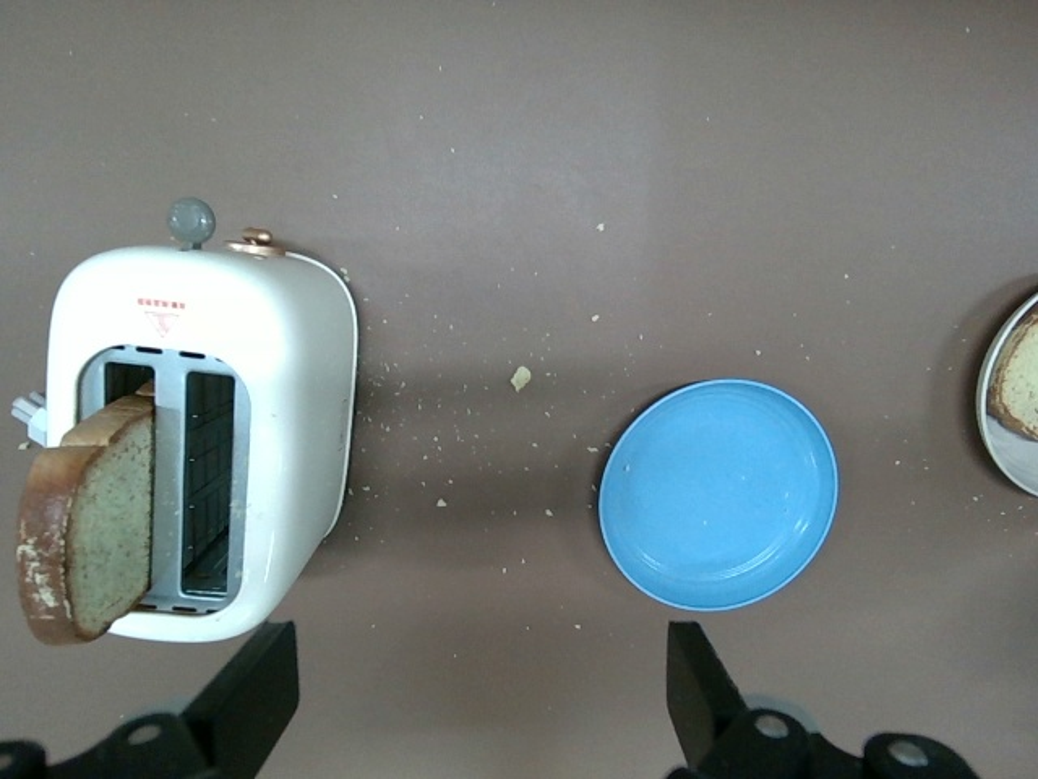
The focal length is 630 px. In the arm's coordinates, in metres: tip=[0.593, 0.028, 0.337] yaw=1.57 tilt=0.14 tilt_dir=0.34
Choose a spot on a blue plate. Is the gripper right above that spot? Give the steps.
Blue plate: pixel (719, 482)
Spot straight below the gripper: (489, 379)
Gap right in the image ≈ 0.190 m
Gap up in the image ≈ -0.094 m
Image right, in the arm's axes = (cos(yaw), sin(yaw)) = (cos(1.57), sin(1.57)) = (0.001, 1.000)
Image up, in the arm's axes = (-sin(yaw), cos(yaw)) = (-1.000, 0.001)
Move = gap right · image right + gap up · image up = 0.190 · (0.001, 1.000) + (-0.094) · (-1.000, 0.001) = (0.094, 0.190) m
Goal = tip + move = (0.593, 0.028) + (0.094, 0.190) = (0.687, 0.218) m
Length of the move = √(0.094² + 0.190²) = 0.212 m
Lined up (within 0.02 m)? 0.212 ≥ 0.02, so no
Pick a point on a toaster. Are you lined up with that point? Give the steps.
Toaster: pixel (239, 331)
Spot straight below the gripper: (489, 379)
Gap right in the image ≈ -0.127 m
Gap up in the image ≈ 0.061 m
Image right, in the arm's axes = (cos(yaw), sin(yaw)) = (cos(1.57), sin(1.57)) = (0.001, 1.000)
Image up, in the arm's axes = (-sin(yaw), cos(yaw)) = (-1.000, 0.001)
Move = gap right · image right + gap up · image up = -0.127 · (0.001, 1.000) + 0.061 · (-1.000, 0.001) = (-0.061, -0.127) m
Goal = tip + move = (0.593, 0.028) + (-0.061, -0.127) = (0.532, -0.099) m
Length of the move = √((-0.061)² + (-0.127)²) = 0.141 m
Lined up (within 0.02 m)? 0.141 ≥ 0.02, so no
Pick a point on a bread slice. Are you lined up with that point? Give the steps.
Bread slice: pixel (85, 515)
Spot straight below the gripper: (489, 379)
Gap right in the image ≈ -0.181 m
Gap up in the image ≈ -0.012 m
Image right, in the arm's axes = (cos(yaw), sin(yaw)) = (cos(1.57), sin(1.57)) = (0.001, 1.000)
Image up, in the arm's axes = (-sin(yaw), cos(yaw)) = (-1.000, 0.001)
Move = gap right · image right + gap up · image up = -0.181 · (0.001, 1.000) + (-0.012) · (-1.000, 0.001) = (0.012, -0.181) m
Goal = tip + move = (0.593, 0.028) + (0.012, -0.181) = (0.605, -0.153) m
Length of the move = √(0.012² + (-0.181)²) = 0.181 m
Lined up (within 0.02 m)? 0.181 ≥ 0.02, so no
